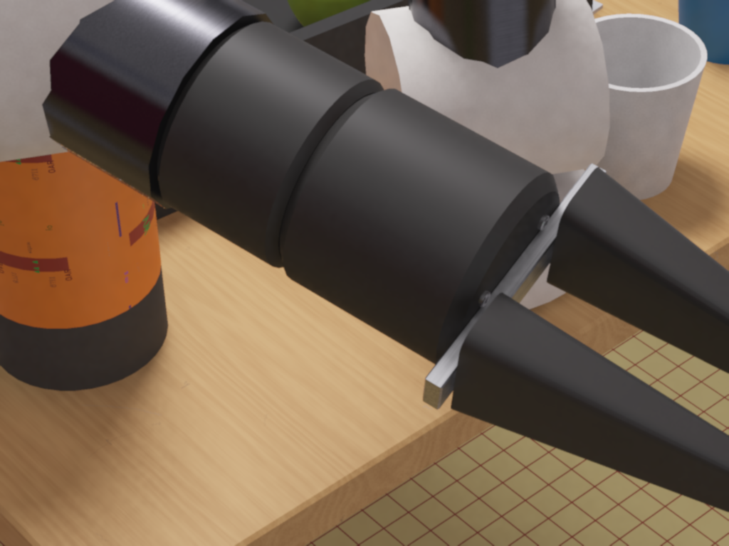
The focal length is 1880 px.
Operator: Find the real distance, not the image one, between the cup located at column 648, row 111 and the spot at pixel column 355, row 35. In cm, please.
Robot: approx. 16.8 centimeters
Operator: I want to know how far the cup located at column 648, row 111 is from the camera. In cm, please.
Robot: approx. 96.4 centimeters
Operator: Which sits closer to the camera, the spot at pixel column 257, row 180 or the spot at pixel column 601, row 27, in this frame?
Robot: the spot at pixel column 257, row 180
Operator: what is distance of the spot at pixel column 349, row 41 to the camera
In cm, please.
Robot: approx. 102.4 centimeters
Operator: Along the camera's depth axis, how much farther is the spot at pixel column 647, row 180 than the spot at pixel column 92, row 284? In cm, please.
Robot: approx. 13.5 centimeters
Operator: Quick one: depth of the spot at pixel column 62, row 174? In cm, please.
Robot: approx. 82.5 centimeters
